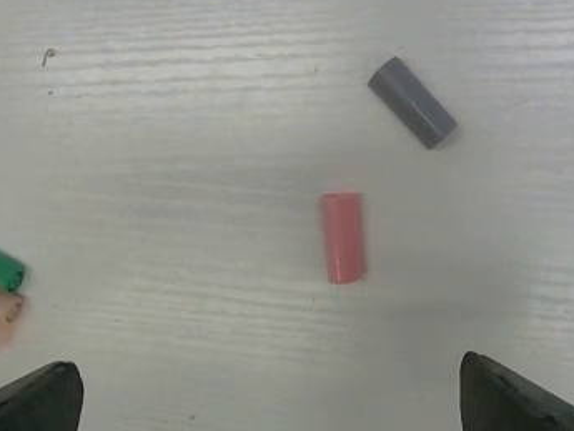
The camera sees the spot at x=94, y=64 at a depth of 0.25m.
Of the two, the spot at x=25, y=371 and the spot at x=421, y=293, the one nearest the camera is the spot at x=421, y=293.
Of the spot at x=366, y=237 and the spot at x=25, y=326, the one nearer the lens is the spot at x=366, y=237.
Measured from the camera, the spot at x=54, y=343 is 0.27m away.
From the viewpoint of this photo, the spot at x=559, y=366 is 0.22m away.
